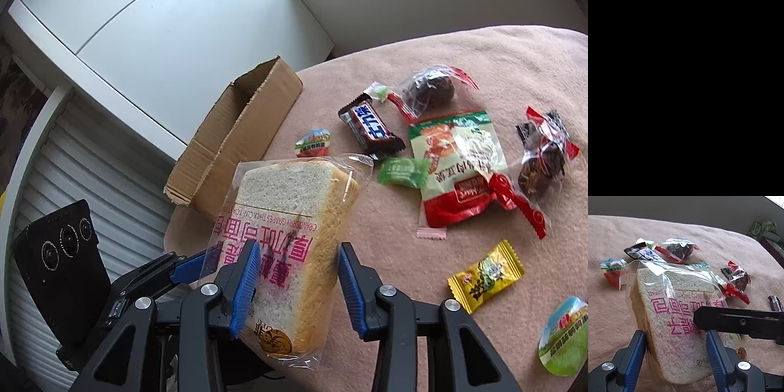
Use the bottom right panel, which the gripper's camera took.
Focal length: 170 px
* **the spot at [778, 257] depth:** 83.4 centimetres.
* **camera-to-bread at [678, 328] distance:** 11.6 centimetres.
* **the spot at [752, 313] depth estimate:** 10.6 centimetres.
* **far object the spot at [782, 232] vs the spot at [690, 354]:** The spot at [782, 232].
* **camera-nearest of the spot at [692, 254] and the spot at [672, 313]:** The spot at [672, 313].
